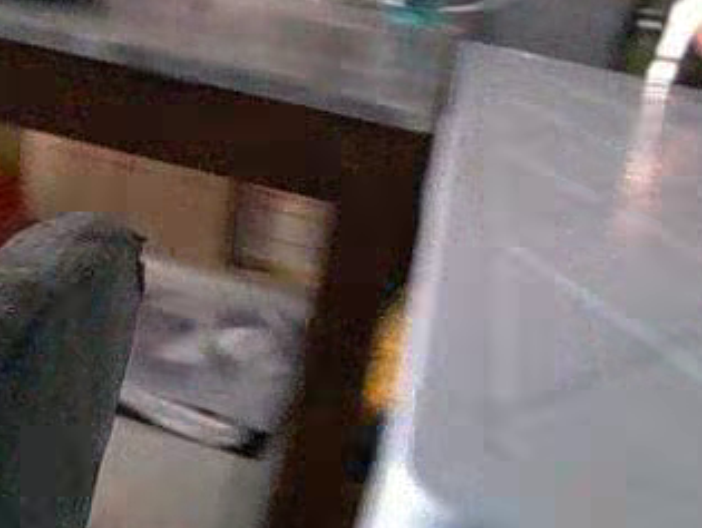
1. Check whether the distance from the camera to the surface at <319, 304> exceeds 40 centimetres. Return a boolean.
true
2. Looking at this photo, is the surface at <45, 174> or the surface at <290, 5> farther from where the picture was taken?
the surface at <45, 174>
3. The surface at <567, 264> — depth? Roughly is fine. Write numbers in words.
forty centimetres
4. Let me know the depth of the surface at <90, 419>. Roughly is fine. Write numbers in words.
nine centimetres
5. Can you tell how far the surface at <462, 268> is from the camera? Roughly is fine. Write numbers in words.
thirty-eight centimetres
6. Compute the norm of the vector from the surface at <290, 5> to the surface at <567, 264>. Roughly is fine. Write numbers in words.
fifty-five centimetres
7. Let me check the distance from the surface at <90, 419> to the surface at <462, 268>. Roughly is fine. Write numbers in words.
thirty centimetres
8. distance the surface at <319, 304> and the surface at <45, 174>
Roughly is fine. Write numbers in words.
sixty-four centimetres
